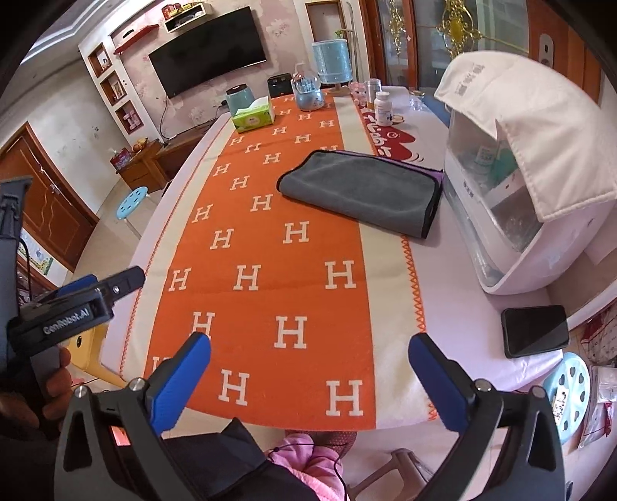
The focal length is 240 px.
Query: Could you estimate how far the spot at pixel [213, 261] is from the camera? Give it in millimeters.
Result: 411 millimeters.
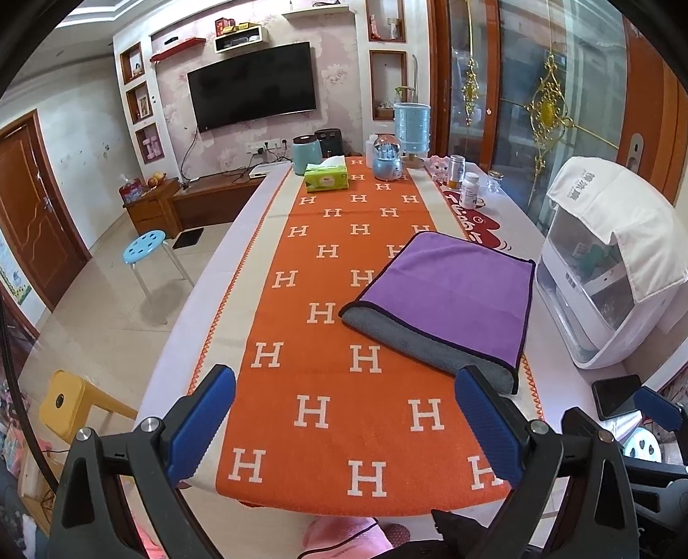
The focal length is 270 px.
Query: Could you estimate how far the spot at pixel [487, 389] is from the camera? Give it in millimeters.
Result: 86 millimeters.
